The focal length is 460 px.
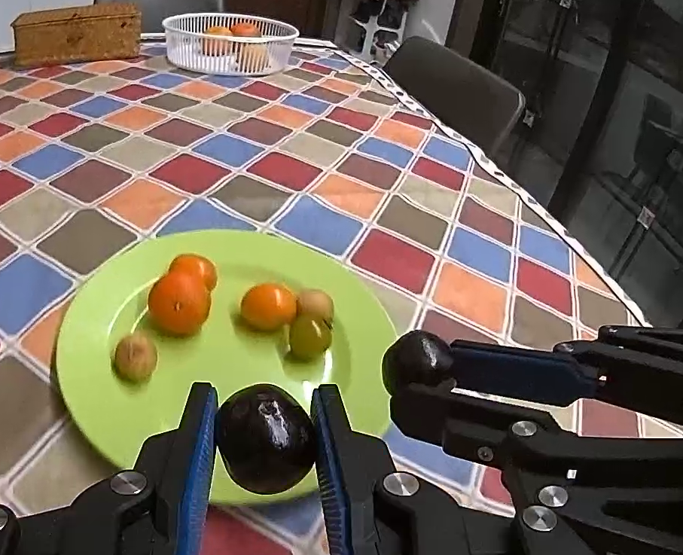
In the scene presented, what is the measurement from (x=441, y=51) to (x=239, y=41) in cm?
38.8

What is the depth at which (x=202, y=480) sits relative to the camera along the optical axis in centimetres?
9.0

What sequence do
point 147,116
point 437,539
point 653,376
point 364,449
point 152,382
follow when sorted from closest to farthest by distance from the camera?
point 437,539, point 364,449, point 653,376, point 152,382, point 147,116

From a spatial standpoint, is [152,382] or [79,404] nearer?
[79,404]

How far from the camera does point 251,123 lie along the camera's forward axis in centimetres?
59.0

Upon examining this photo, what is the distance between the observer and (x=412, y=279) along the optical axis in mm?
405

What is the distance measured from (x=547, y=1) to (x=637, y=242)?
958mm

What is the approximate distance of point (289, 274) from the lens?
13.81 inches

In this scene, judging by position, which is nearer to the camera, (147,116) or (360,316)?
(360,316)

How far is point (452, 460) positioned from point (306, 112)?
1.788 ft

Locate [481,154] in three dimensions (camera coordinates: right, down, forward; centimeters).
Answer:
(21.9, -18.5, 67.3)

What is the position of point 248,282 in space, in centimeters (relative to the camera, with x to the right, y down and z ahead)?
(-6.9, 0.4, 34.3)

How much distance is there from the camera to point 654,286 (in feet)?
3.934

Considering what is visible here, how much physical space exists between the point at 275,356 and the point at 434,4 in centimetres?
205.8

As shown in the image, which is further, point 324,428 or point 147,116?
point 147,116

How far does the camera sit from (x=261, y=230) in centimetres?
40.9

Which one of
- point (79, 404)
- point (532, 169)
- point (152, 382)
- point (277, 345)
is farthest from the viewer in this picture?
point (532, 169)

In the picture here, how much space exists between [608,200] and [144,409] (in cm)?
152.1

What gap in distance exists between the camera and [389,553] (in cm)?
7.0

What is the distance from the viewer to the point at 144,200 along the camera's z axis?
0.407m

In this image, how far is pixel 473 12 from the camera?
168.5 centimetres

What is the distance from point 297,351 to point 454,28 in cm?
190.4

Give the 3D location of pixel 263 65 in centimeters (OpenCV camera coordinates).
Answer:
(-12.6, -37.5, 75.2)
